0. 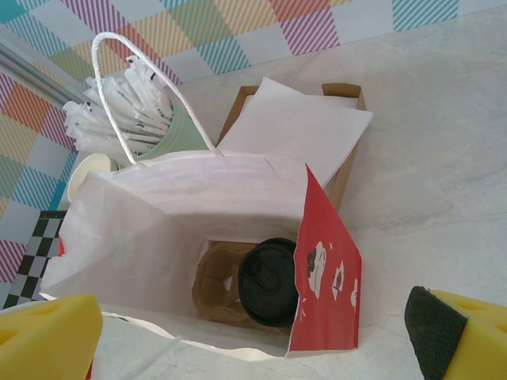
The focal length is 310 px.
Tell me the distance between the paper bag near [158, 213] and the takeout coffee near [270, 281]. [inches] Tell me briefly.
roughly 5.9 inches
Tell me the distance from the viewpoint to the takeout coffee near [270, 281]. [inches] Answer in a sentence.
It's about 12.2 inches away.
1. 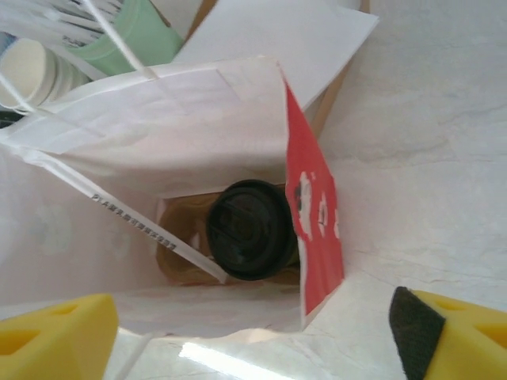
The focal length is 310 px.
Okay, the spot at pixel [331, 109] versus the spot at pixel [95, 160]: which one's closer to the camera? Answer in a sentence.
It looks like the spot at pixel [95, 160] is nearer.
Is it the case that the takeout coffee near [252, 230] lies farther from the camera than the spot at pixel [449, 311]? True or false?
True.
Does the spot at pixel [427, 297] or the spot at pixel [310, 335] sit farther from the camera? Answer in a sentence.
The farther one is the spot at pixel [310, 335].
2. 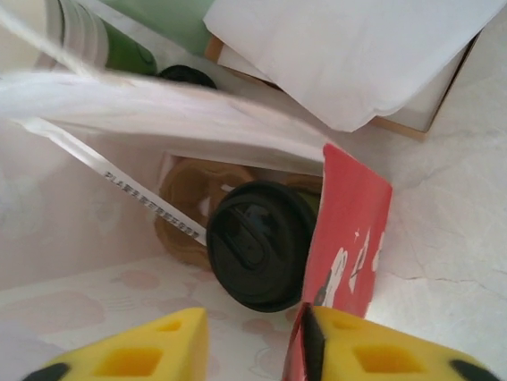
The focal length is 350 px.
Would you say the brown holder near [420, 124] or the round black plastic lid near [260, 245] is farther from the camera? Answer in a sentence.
The brown holder is farther.
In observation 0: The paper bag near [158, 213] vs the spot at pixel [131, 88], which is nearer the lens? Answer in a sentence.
The paper bag near [158, 213] is the nearer one.
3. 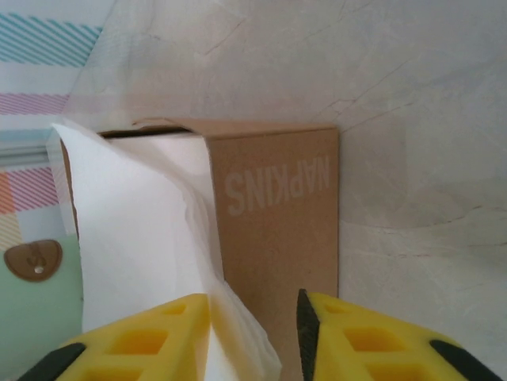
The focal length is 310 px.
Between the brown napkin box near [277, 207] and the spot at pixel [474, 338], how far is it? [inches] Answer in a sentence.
It comes to 2.9 inches.
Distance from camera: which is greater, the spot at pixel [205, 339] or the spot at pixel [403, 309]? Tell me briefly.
The spot at pixel [403, 309], I'd say.
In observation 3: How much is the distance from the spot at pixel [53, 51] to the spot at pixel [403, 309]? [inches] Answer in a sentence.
I'd say 14.3 inches.
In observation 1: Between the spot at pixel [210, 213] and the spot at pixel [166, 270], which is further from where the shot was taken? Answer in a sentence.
That's the spot at pixel [166, 270].
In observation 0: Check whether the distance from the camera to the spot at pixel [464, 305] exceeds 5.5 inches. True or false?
False.
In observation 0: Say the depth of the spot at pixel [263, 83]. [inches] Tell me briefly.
Around 19.9 inches.
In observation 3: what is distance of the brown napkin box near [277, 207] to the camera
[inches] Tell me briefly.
Close to 3.9 inches.
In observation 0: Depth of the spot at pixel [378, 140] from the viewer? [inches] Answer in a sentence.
I'd estimate 17.8 inches.
